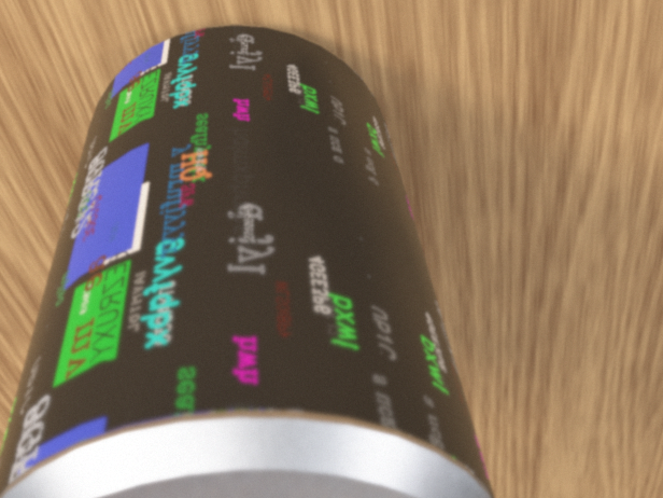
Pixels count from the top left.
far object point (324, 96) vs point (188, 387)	Point (324, 96).
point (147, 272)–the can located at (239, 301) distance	1.5 cm.
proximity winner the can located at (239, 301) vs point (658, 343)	The can located at (239, 301).
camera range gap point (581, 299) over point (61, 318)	12.8 cm.
